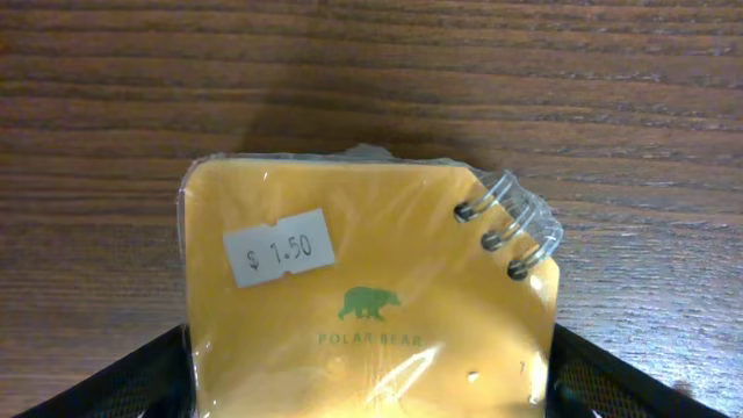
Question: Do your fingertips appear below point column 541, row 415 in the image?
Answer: No.

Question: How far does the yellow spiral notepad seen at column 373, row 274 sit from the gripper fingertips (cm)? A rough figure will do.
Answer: The gap is 3 cm.

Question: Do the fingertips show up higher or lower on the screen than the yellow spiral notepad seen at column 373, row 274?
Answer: The fingertips are lower in the photo.

